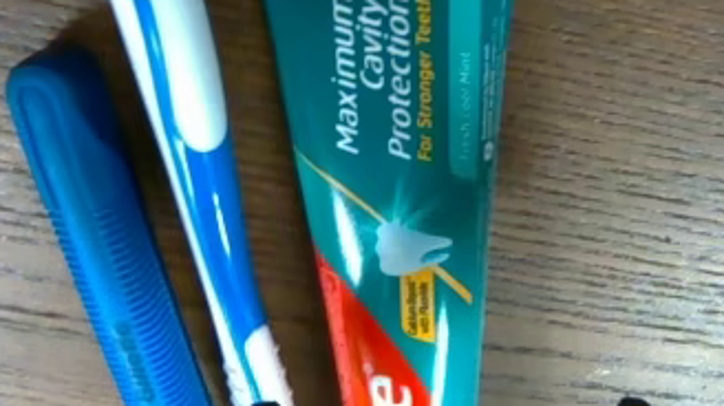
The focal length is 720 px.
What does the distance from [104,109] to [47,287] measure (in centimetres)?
4.0

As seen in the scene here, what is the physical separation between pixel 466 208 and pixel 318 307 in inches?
1.59

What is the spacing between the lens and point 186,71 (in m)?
0.093

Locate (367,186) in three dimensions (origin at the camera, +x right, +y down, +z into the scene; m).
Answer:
(0.001, -0.002, 0.093)

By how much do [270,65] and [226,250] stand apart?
0.027 meters

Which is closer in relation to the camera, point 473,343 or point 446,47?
point 446,47

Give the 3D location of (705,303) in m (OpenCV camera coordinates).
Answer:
(0.058, 0.017, 0.115)

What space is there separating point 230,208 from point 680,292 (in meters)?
0.073

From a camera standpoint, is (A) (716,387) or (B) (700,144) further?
(A) (716,387)

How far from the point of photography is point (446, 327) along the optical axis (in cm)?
10.1

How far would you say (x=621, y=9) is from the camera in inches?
3.61

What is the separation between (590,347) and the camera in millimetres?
122

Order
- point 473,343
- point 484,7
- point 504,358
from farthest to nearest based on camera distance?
point 504,358 > point 473,343 > point 484,7

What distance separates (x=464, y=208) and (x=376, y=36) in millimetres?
25

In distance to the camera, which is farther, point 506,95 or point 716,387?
point 716,387

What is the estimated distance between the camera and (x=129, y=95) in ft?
0.348

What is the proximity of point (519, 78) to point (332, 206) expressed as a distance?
0.103 feet

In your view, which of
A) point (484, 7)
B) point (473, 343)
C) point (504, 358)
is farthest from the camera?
point (504, 358)

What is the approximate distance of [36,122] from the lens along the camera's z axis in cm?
9.8

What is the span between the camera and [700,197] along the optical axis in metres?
0.105

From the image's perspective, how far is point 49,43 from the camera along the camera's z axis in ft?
0.340

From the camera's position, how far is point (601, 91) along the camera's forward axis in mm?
98

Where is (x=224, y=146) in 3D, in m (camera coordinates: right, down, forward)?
(-0.018, -0.008, 0.100)
